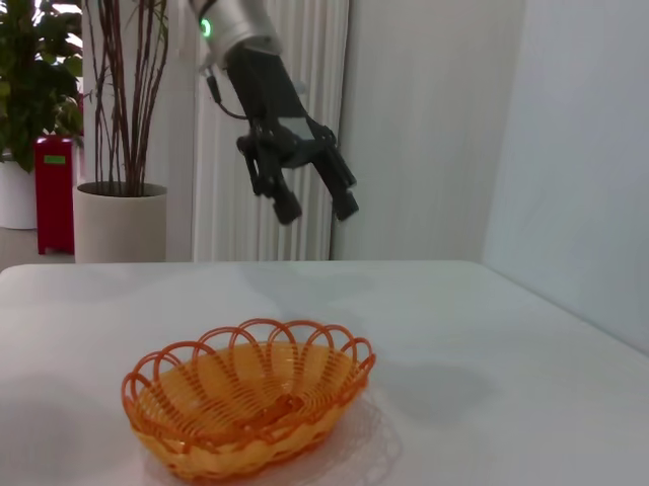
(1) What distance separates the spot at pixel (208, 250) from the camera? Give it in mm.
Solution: 2099 mm
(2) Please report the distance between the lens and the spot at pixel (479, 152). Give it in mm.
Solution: 1162 mm
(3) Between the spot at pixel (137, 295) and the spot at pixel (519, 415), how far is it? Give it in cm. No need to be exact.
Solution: 38 cm
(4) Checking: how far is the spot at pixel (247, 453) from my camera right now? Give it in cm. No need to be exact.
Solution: 32 cm
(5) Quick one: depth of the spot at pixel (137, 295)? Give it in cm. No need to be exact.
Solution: 61 cm
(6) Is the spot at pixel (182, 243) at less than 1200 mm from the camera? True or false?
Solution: False
